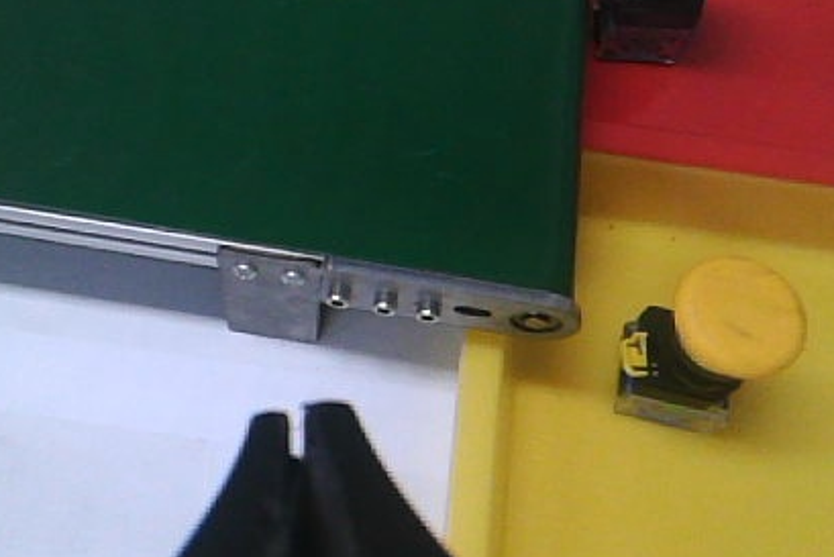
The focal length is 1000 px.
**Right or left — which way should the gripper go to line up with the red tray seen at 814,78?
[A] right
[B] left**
A

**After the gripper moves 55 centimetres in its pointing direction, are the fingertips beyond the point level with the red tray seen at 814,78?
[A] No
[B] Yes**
B

